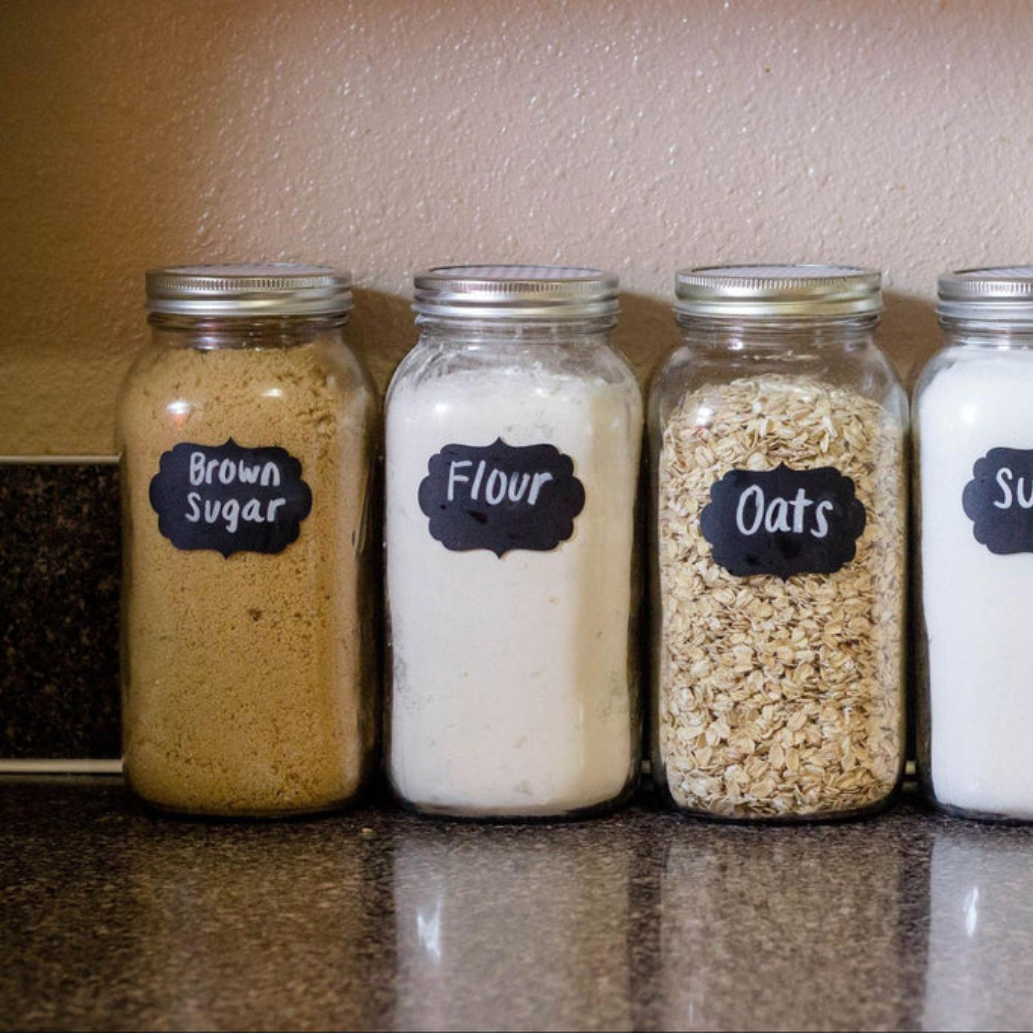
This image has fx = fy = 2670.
<question>How about the rolled oats, does it exceed 5 centimetres across?</question>
<answer>yes</answer>
<question>Whats the length of the rolled oats
[centimetres] No need to be exact. Say it as you would aloud.</question>
<answer>nineteen centimetres</answer>
<question>Width across the brown sugar, please. [centimetres] No need to be exact. Say it as you would aloud.</question>
<answer>ten centimetres</answer>
<question>Which is the bigger of the two objects in reality, the silver metal lid located at (x=778, y=292) or the brown sugar?</question>
<answer>the brown sugar</answer>
<question>What is the distance between the camera and the rolled oats (centimetres)? No need to be exact. Say it as you would aloud.</question>
<answer>one hundred eleven centimetres</answer>
